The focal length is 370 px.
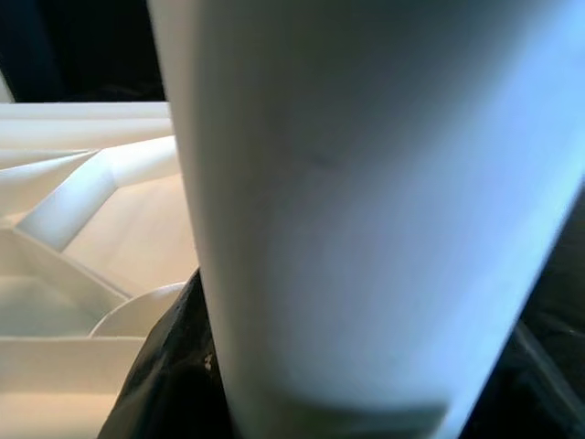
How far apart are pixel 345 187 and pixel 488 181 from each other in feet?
0.061

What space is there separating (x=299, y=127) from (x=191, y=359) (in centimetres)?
4.1

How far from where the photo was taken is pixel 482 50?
0.132 feet

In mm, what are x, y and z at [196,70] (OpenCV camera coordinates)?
(-12, -18, 45)

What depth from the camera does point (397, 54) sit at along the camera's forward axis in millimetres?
40

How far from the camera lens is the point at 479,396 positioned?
59 millimetres

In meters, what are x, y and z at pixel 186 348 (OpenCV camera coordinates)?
(-0.017, 0.022, 0.060)

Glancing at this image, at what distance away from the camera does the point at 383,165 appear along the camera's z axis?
45mm

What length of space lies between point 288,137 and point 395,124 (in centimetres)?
1.3

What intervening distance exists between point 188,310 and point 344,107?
1.72 inches

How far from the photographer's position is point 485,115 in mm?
44

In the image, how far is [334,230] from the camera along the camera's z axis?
0.162ft

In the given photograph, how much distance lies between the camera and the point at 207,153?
50mm

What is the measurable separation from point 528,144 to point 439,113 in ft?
0.043

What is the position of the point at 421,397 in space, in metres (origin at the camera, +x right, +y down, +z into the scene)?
(0.020, 0.028, 0.055)

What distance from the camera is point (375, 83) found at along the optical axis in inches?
1.62

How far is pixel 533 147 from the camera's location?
0.046m
